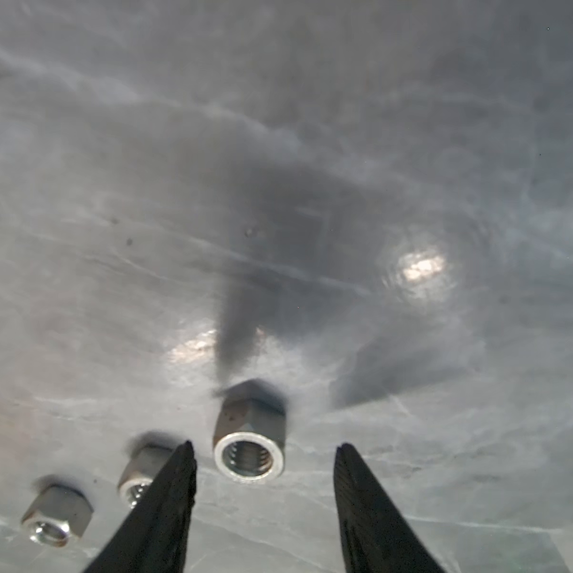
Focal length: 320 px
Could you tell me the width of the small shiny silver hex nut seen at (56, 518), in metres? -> About 0.025 metres
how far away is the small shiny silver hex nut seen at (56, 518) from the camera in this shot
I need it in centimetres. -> About 13.7 centimetres
